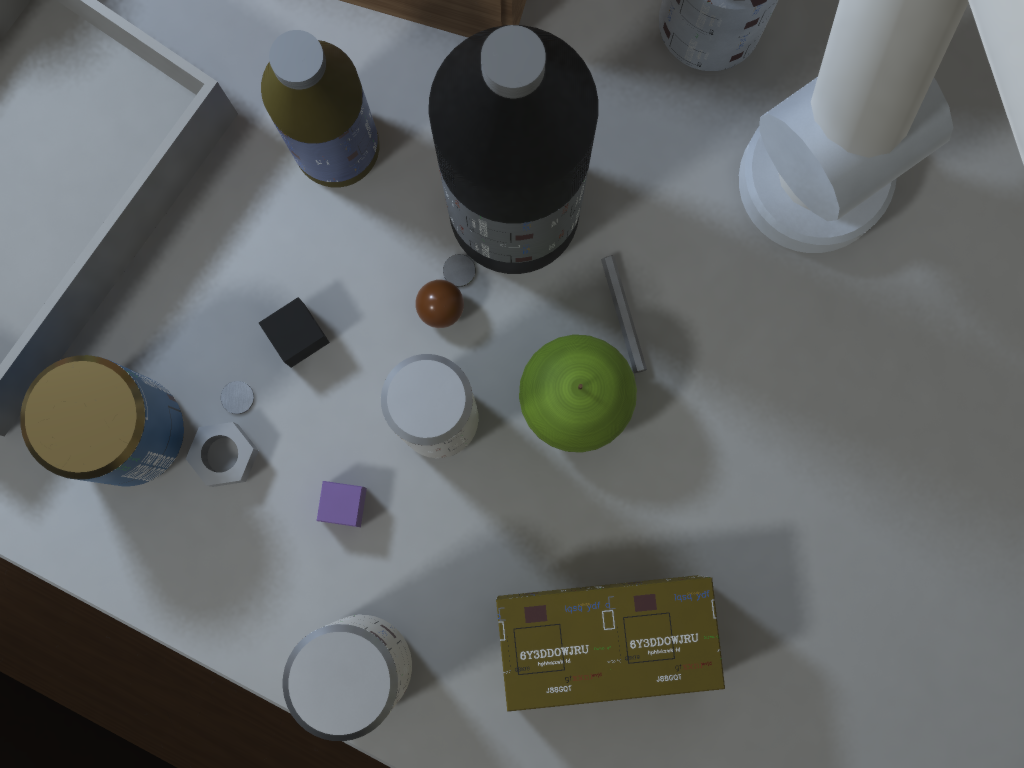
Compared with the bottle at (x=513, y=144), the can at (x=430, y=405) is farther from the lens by 5 in.
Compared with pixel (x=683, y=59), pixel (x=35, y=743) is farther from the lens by 18 in.
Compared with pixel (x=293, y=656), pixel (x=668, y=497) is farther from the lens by 5 in.
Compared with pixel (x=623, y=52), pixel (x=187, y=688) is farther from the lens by 25 in.
